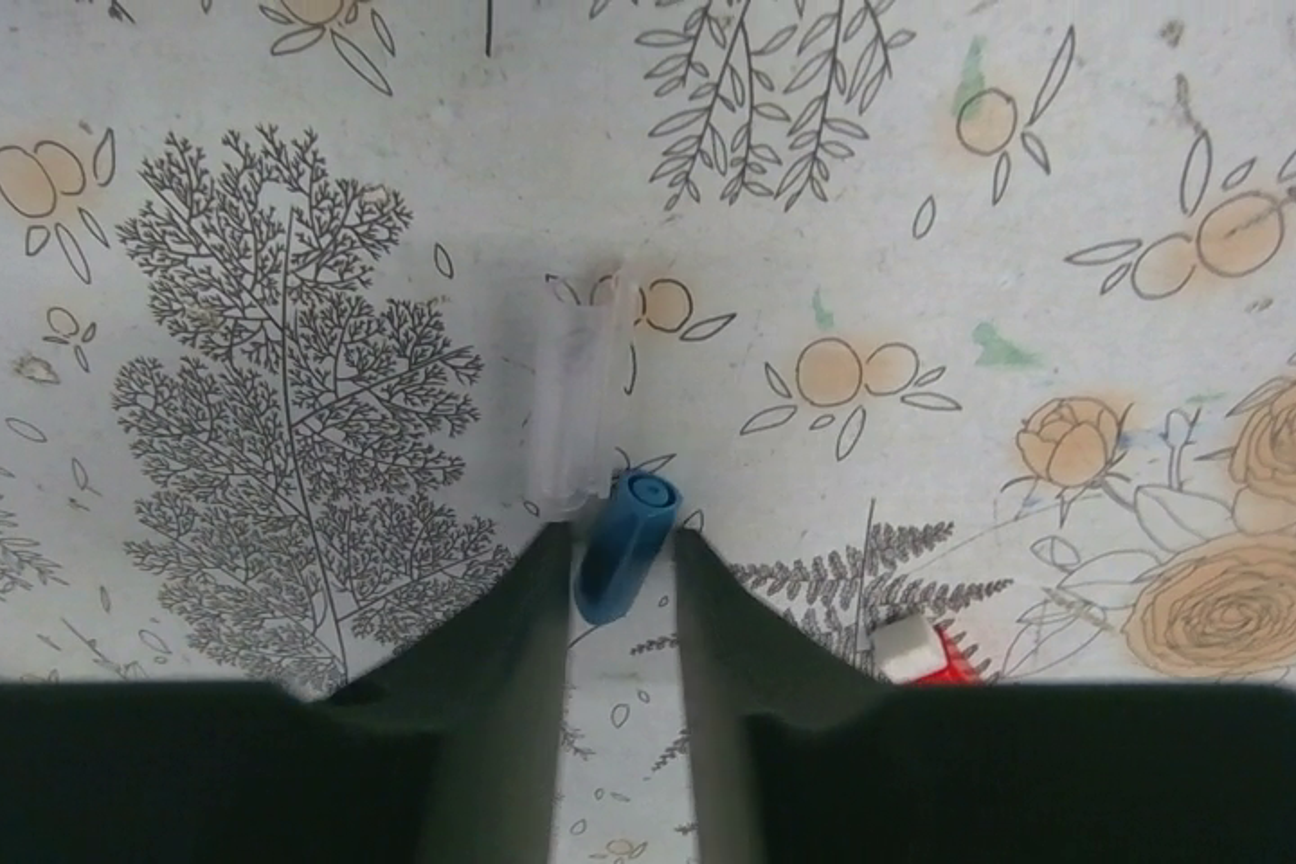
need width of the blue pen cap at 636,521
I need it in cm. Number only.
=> 1.3
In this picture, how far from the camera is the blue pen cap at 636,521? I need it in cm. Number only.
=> 14.1
